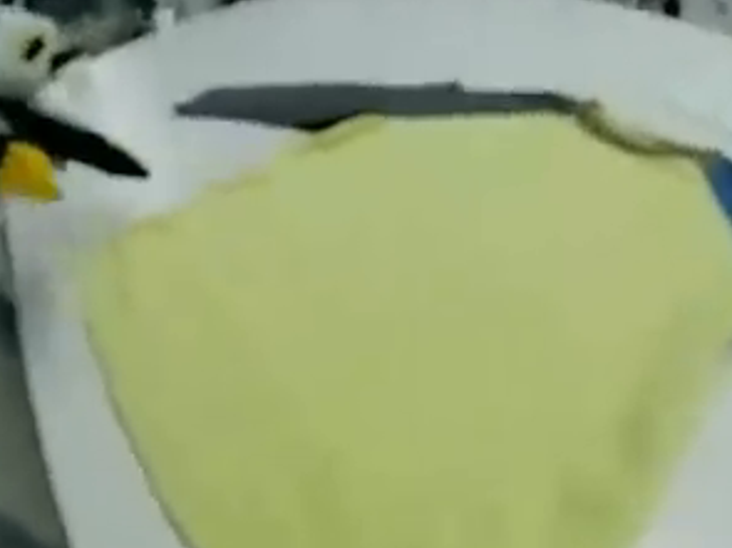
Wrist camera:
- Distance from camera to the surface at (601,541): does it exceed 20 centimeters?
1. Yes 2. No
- 2.
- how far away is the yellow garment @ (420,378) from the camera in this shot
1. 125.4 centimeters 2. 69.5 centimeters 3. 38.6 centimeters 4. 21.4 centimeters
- 4.
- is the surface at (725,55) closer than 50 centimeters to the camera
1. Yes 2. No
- 2.
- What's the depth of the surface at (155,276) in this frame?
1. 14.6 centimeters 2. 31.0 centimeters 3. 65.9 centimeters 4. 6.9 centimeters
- 2.
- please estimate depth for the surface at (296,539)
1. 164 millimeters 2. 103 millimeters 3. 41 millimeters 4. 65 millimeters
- 1.
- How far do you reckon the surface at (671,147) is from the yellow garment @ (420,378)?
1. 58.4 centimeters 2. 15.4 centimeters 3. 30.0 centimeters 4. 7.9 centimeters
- 3.
